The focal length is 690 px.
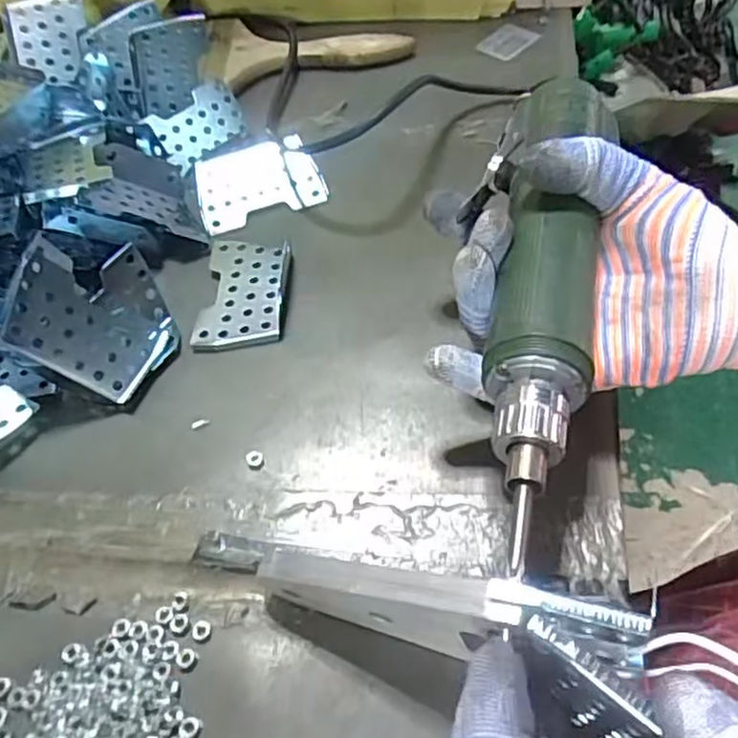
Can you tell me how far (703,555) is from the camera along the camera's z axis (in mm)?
1037

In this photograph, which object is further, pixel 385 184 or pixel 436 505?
pixel 385 184

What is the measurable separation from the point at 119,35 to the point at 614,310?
1.126 feet

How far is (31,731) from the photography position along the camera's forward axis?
0.809 feet

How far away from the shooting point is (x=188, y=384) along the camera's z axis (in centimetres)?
33.7

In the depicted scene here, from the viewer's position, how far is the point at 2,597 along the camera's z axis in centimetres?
28.0

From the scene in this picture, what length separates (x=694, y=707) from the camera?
17.2 cm

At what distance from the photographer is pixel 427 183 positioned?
41.3cm

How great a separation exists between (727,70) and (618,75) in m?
0.518

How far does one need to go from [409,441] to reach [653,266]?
0.413 feet

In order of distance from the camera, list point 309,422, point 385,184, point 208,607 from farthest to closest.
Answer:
point 385,184
point 309,422
point 208,607

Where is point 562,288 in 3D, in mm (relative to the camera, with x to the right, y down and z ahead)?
(76, -32, 270)

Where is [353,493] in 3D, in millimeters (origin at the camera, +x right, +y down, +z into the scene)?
(-7, 53, 295)

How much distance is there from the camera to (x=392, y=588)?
0.217 metres

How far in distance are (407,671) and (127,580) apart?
0.118m

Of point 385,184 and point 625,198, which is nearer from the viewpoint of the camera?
point 625,198

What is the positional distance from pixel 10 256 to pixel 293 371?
0.501 feet

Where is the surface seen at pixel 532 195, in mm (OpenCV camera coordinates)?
(69, -73, 290)

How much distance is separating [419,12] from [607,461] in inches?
14.44

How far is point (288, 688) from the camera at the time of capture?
253 millimetres

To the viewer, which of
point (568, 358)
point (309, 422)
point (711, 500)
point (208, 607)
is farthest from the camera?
point (711, 500)

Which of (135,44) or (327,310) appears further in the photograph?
(135,44)

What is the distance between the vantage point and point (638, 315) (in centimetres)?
27.3
